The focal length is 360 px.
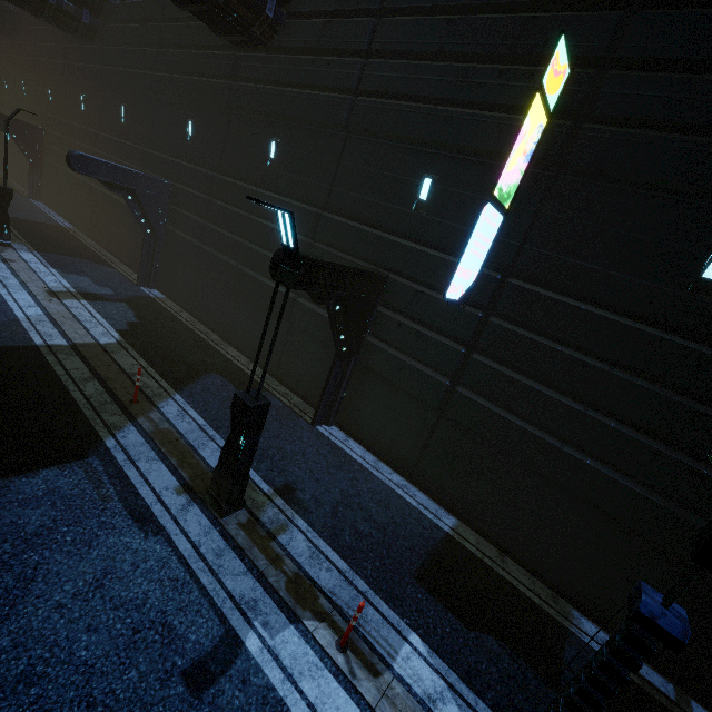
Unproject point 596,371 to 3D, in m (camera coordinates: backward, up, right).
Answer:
(-7.15, -0.30, 4.84)

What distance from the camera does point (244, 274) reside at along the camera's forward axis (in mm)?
13312

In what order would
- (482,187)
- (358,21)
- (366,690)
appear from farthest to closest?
(358,21)
(482,187)
(366,690)

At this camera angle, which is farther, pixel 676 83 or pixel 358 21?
pixel 358 21

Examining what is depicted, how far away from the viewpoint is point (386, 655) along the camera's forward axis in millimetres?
5547

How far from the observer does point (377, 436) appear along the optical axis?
10578 millimetres

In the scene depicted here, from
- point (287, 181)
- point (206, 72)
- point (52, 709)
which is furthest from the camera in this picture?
point (206, 72)

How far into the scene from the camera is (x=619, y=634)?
3461 mm

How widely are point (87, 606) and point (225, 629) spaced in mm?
1852

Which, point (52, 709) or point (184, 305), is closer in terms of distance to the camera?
point (52, 709)

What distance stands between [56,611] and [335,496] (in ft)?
16.6

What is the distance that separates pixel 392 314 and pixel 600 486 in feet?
20.0

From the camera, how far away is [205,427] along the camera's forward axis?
904cm

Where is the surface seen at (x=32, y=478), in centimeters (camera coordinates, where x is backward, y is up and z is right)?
(-620, -214, -563)

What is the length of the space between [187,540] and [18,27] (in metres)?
40.1

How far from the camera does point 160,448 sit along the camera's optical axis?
25.7ft

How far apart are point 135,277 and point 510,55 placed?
17.8 metres

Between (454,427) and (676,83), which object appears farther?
(454,427)

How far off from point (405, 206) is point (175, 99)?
13151 millimetres

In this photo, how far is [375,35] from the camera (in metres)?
9.50

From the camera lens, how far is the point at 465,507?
30.0ft

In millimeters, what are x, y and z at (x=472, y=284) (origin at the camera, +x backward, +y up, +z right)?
(-8070, 1627, 2635)

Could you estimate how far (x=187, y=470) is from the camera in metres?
7.54
